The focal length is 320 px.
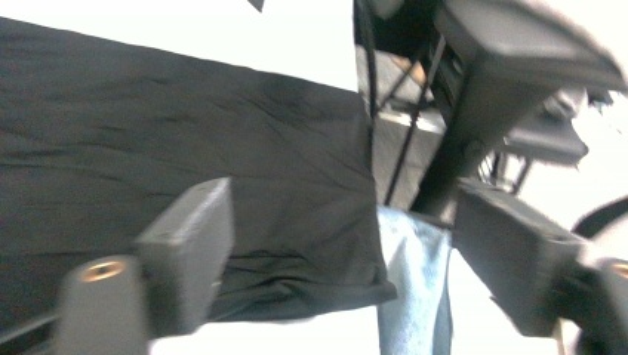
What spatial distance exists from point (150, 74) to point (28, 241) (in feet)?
0.390

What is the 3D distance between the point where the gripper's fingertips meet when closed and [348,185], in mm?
79

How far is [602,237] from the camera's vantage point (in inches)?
11.76

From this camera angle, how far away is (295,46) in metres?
0.264

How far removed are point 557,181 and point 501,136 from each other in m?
1.251

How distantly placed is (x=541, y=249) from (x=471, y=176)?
1.273 feet

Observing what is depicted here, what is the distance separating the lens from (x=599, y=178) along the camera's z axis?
1.431 m

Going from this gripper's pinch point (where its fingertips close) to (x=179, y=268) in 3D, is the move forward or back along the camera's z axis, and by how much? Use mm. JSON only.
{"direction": "back", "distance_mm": 48}

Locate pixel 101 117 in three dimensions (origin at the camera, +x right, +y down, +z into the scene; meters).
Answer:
(-0.117, -0.033, 0.175)

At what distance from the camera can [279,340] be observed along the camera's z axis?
0.439ft

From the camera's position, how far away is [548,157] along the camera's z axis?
0.766 meters

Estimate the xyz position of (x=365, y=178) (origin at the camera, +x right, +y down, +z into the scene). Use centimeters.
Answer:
(3.1, 0.0, 19.8)

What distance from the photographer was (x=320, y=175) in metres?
0.191

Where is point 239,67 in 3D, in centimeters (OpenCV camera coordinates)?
(-5.4, -7.9, 23.1)

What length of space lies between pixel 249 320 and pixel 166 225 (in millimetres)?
81

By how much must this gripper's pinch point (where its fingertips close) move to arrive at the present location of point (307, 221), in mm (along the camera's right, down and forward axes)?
(-13, 15, 56)

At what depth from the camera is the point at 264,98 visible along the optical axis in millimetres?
218

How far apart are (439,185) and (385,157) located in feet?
2.386

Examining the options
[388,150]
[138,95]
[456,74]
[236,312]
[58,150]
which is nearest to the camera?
[236,312]

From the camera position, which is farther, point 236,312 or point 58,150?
point 58,150

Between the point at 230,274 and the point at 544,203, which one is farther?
the point at 544,203

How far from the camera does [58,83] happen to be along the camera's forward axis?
0.594 ft

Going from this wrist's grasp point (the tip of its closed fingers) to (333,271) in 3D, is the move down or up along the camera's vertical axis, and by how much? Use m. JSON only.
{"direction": "down", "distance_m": 0.038}

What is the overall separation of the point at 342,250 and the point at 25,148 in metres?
0.162

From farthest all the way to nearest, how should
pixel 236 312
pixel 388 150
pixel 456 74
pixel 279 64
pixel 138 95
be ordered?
pixel 388 150 > pixel 456 74 > pixel 279 64 > pixel 138 95 > pixel 236 312

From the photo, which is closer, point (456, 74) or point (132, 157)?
point (132, 157)

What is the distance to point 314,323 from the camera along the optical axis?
142 mm
